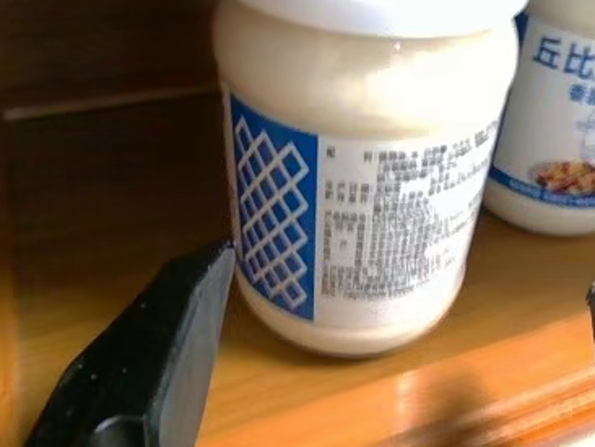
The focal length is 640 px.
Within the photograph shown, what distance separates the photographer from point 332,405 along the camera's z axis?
0.136 metres

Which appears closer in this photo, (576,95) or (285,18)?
(285,18)

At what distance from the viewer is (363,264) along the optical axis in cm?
12.2

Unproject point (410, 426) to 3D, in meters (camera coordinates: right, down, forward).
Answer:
(0.023, 0.042, 0.131)

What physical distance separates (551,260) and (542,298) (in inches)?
0.65

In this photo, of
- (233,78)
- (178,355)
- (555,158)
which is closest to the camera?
(178,355)

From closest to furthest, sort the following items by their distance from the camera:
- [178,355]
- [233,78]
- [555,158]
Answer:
[178,355], [233,78], [555,158]

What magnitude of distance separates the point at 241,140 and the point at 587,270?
0.346 ft

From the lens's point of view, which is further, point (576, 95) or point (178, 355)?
point (576, 95)

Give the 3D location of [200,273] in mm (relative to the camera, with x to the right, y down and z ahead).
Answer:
(-14, 7, 94)

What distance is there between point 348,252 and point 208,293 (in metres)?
0.035

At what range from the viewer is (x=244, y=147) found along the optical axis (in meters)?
0.120

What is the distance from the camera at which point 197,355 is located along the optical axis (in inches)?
3.52

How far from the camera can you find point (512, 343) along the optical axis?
0.146 meters

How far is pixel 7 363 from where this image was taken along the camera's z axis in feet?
0.484

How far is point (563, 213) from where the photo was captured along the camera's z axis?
0.566ft

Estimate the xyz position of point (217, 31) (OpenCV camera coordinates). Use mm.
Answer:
(-14, -34, 116)

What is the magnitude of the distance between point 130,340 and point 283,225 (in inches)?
1.89

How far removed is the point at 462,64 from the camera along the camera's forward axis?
10.3cm

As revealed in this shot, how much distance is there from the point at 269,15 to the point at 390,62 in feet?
0.069

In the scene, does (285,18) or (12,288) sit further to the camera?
(12,288)

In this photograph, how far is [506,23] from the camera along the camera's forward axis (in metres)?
0.108
